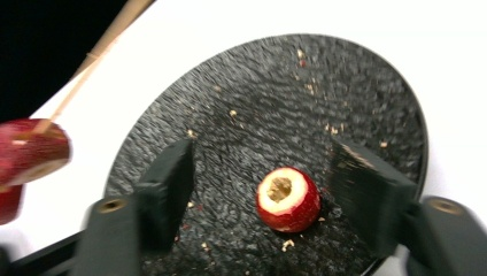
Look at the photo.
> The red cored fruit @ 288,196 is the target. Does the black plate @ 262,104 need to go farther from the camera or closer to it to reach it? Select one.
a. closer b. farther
a
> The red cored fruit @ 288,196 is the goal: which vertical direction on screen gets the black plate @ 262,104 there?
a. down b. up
a
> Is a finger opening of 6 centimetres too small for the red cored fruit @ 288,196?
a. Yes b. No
b
